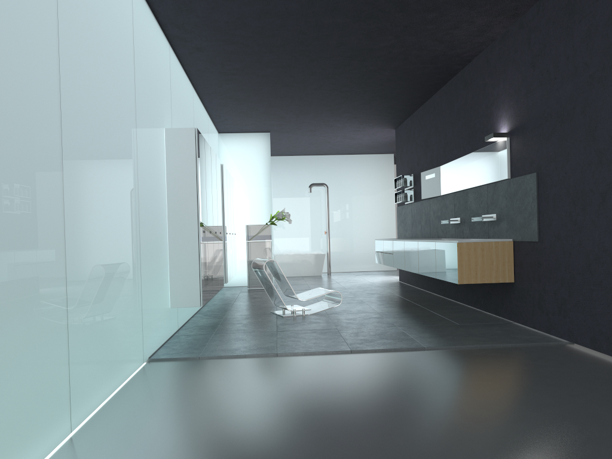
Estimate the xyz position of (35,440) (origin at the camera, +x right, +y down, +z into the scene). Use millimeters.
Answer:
(-1459, 1074, 2859)

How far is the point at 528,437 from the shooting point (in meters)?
3.10

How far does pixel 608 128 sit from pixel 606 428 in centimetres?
286

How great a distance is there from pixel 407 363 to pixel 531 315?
2299 mm

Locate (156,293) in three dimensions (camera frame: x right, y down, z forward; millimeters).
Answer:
(-1644, 581, 5843)

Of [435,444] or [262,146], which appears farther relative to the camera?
[262,146]

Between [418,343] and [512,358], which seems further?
[418,343]

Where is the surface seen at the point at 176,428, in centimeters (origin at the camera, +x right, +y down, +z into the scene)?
(-84, 121, 341)

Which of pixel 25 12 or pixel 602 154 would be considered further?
pixel 602 154

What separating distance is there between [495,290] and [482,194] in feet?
4.66

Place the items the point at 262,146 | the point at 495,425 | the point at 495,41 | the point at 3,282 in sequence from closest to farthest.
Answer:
the point at 3,282 → the point at 495,425 → the point at 495,41 → the point at 262,146

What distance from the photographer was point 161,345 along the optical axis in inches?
234

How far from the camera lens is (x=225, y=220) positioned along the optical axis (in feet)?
32.2

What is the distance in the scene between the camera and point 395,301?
9338 mm

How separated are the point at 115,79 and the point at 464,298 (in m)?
6.38

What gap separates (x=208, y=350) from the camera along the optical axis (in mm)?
5681

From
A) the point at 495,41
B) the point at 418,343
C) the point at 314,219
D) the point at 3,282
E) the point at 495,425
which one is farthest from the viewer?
the point at 314,219

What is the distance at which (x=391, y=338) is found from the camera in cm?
605

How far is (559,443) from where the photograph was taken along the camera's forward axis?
3.00 m

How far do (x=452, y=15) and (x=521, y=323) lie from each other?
3871 mm

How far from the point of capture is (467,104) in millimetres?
8309

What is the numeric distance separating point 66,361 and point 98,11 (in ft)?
8.74

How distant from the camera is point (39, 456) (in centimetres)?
289
